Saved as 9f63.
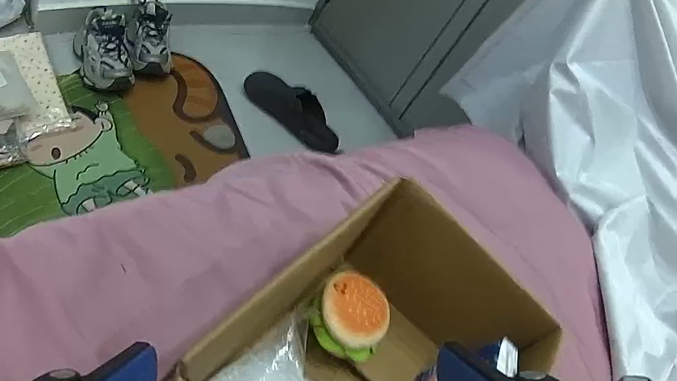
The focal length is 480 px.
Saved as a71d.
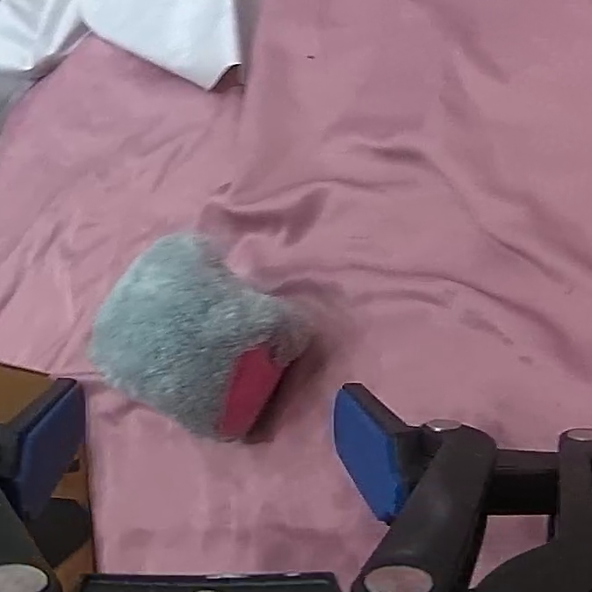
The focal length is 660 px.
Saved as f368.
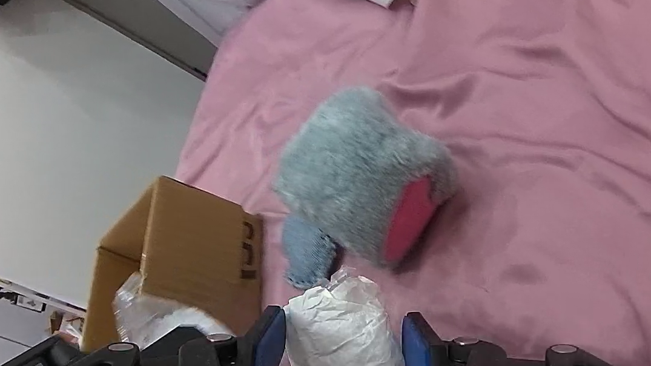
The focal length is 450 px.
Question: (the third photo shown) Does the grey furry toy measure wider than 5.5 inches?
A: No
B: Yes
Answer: A

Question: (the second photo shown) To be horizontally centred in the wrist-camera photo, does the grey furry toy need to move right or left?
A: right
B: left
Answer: A

